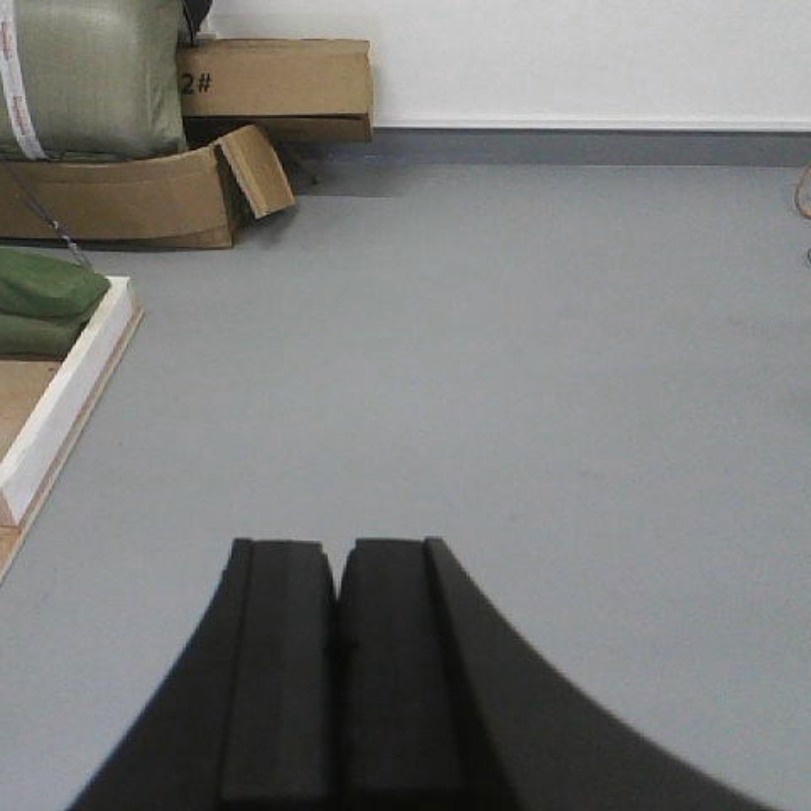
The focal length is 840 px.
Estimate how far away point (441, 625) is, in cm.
11.6
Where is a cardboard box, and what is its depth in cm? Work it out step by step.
Position in the image: (301, 88)
Edge pixels: (275, 39), (275, 139)
Size in pixels = 139 - 39 = 100 px
True size: about 26.3 cm
Distance = focal length * true size / size in pixels = 840 * 26.3 / 100 = 220.9 cm
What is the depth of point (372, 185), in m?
2.420
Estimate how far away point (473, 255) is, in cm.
206.9
